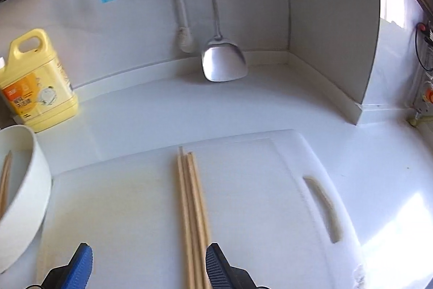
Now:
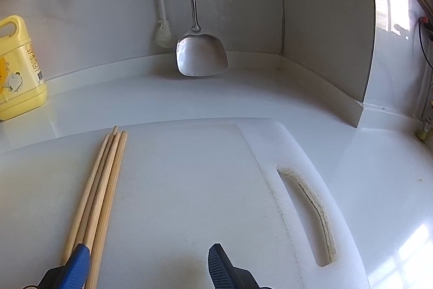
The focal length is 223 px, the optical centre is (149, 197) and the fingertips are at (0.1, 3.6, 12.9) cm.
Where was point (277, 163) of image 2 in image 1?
[302, 172]
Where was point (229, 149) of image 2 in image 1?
[270, 163]
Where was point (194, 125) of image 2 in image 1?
[239, 140]
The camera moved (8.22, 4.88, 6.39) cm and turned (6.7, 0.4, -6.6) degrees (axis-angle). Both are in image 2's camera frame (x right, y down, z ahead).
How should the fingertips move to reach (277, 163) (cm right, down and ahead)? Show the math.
Match in image 1: (302, 172)
Lens distortion: large, but it has little effect on this depth
With the camera's turn undone = (302, 172) rotated by (-6.7, -0.4, 6.6) degrees = (300, 216)
Shift in y = 216 - 163 = 53 px
Pixels from centre = 216 - 197 = 19 px
Depth = (focal length × move down - pixels from centre × move ahead) / shift = (223 × 4.88 - 19 × 6.39) / 53 = (1088.24 - 121.41) / 53 = 966.83 / 53 = 18.2 cm
Right of the camera ≈ 12.0 cm
Down from the camera ≈ -3.2 cm
From the fingertips = (right, down, depth) - fingertips = (12.0, -3.2, 18.2) - (0.1, 3.6, 12.9) = (11.9, -6.8, 5.3) cm
Between the fingers? no
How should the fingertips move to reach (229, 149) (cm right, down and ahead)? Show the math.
Match in image 1: (270, 163)
Lens distortion: large, but it has little effect on this depth
With the camera's turn undone = (270, 163) rotated by (-6.7, -0.4, 6.6) degrees = (269, 203)
Shift in y = 203 - 149 = 54 px
Pixels from centre = 203 - 197 = 6 px
Depth = (focal length × move down - pixels from centre × move ahead) / shift = (223 × 4.88 - 6 × 6.39) / 54 = (1088.24 - 38.34) / 54 = 1049.9 / 54 = 19.4 cm
Right of the camera ≈ 7.5 cm
Down from the camera ≈ -4.5 cm
From the fingertips = (right, down, depth) - fingertips = (7.5, -4.5, 19.4) - (0.1, 3.6, 12.9) = (7.4, -8.1, 6.5) cm
Between the fingers? no
